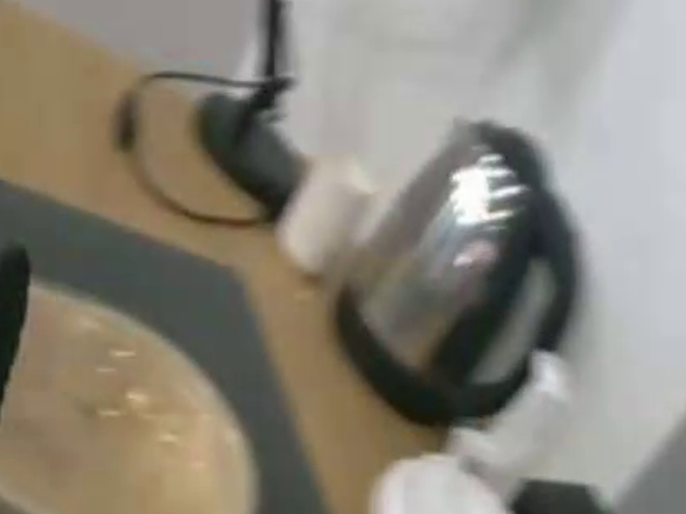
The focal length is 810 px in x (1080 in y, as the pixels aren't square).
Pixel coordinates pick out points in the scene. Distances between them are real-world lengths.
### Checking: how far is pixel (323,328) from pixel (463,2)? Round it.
about 39 centimeters

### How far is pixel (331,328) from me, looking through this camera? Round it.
about 86 centimeters

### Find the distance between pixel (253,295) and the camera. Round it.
about 79 centimeters

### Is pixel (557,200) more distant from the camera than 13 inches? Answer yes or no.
yes

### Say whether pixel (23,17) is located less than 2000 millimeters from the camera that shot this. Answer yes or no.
yes

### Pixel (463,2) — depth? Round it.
about 103 centimeters

